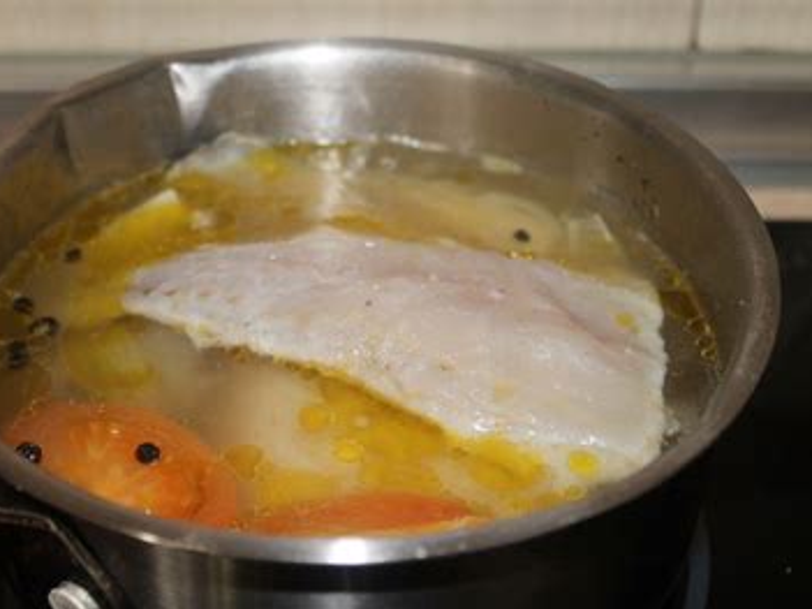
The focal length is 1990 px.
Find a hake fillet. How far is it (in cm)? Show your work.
Pixel: (438, 336)
Opposite edges: (137, 272), (660, 387)
Size in pixels = √((660 - 137)² + (387 - 272)²) = 535 px
True size ≈ 13.4 cm
Distance = focal length · true size / size in pixels = 1990 · 13.4 / 535 = 49.8 cm
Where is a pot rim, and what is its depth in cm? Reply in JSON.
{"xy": [331, 547], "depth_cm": 38.7}
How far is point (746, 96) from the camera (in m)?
0.62
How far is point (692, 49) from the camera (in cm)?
63.0
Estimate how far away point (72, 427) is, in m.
0.47
